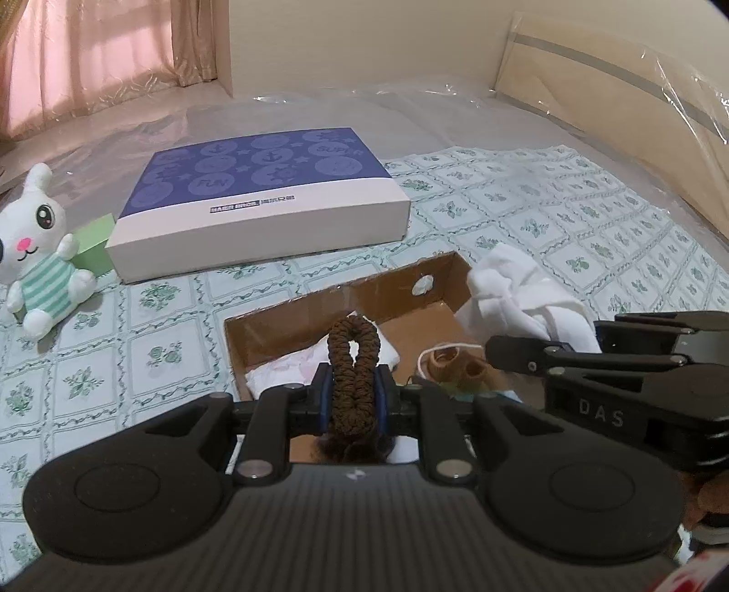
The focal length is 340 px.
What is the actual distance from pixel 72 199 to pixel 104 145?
34.4cm

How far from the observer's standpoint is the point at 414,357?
0.296 m

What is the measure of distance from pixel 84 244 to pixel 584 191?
900mm

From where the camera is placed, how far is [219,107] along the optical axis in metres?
0.815

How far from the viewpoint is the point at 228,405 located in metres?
0.088

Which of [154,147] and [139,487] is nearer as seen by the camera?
[139,487]

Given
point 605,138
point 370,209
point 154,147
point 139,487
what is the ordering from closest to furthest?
point 139,487, point 370,209, point 154,147, point 605,138

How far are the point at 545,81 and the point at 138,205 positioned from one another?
155.4 cm

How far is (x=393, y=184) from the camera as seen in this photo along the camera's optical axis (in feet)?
1.318

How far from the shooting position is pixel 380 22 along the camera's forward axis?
3.192 feet

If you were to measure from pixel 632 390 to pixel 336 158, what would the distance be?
0.440 m

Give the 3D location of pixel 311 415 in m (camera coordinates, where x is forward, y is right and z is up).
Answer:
(0.100, -0.014, -0.039)

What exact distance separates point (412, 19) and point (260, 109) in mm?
766

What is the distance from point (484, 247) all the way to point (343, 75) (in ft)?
3.311

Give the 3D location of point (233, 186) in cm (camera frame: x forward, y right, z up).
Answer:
(38.9, -15.1, 12.6)

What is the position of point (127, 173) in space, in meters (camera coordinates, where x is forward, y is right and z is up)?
(0.550, -0.464, 0.235)

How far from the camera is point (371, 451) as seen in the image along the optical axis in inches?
7.71

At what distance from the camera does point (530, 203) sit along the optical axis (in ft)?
1.653

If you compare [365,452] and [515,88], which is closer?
[365,452]

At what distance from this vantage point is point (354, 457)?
0.198 meters

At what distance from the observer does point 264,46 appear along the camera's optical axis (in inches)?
34.90

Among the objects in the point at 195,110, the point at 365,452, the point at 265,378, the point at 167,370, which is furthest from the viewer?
the point at 195,110
